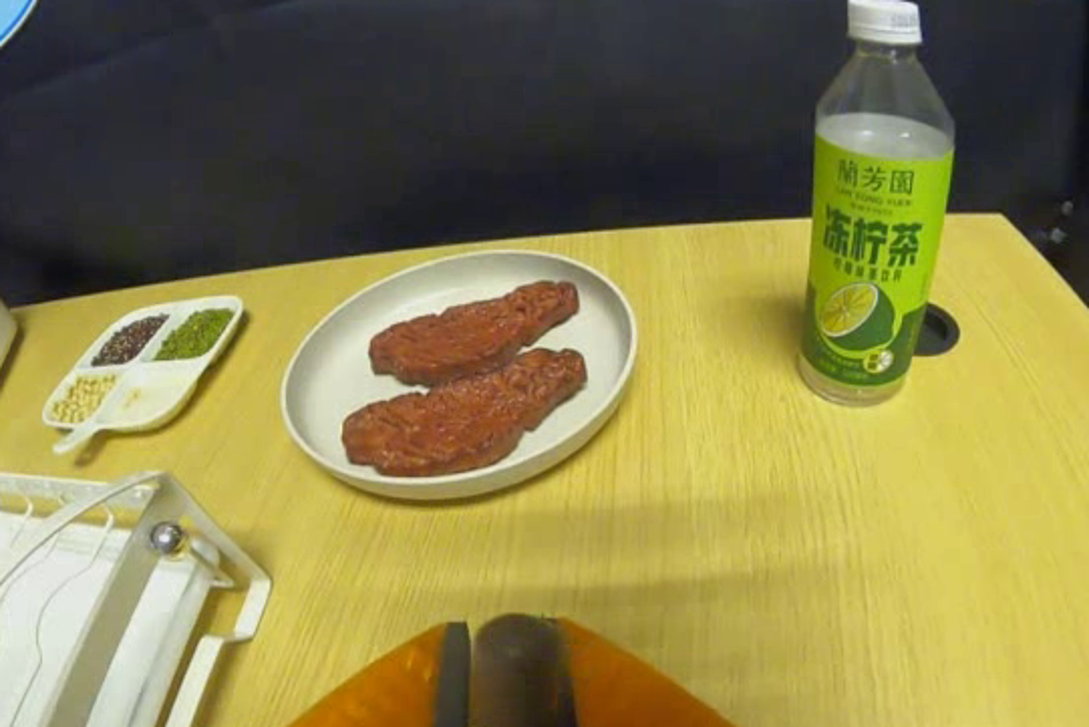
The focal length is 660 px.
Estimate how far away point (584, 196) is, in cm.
55.6
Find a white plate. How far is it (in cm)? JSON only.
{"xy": [327, 385], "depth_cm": 37.9}
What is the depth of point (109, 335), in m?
0.50
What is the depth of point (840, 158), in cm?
22.6
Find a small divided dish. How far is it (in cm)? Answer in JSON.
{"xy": [131, 391], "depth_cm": 41.4}
